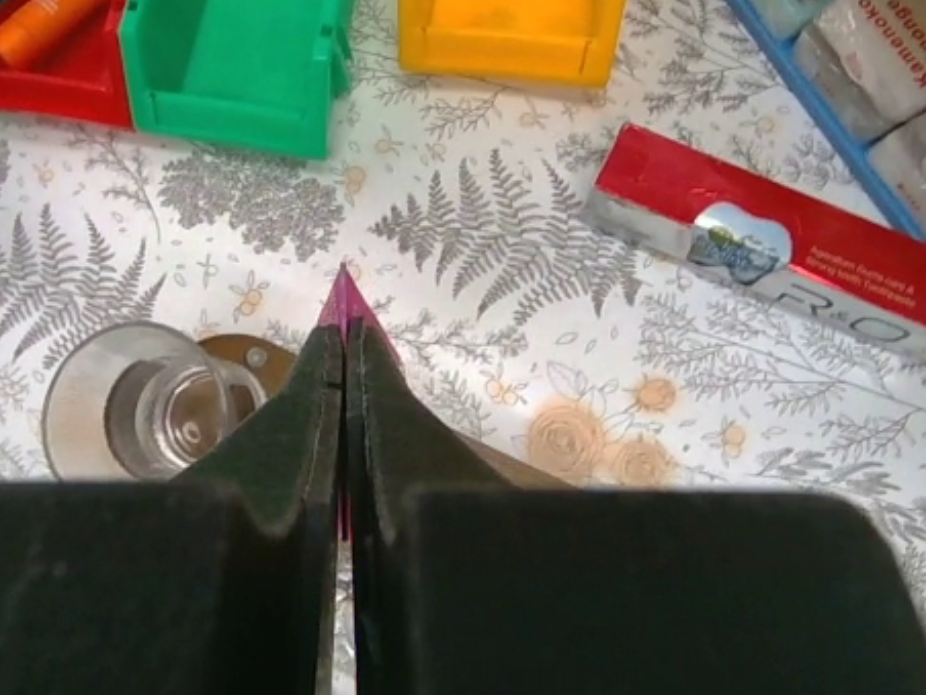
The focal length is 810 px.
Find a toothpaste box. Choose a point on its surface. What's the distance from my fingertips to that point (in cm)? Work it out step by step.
Where the fingertips would meet: pixel (347, 344), depth ≈ 14.9 cm
Toothpaste box: pixel (744, 230), depth ≈ 40.5 cm
Ahead = object depth − fingertip depth = 40.5 − 14.9 = 25.6 cm
Right of the fingertips ≈ 19.8 cm
Down from the fingertips ≈ -2.4 cm
Distance = √(ahead² + right² + down²) = √(25.6² + 19.8² + (-2.4)²) = 32.5 cm
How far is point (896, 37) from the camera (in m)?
0.39
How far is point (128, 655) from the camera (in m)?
0.03
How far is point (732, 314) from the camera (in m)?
0.44
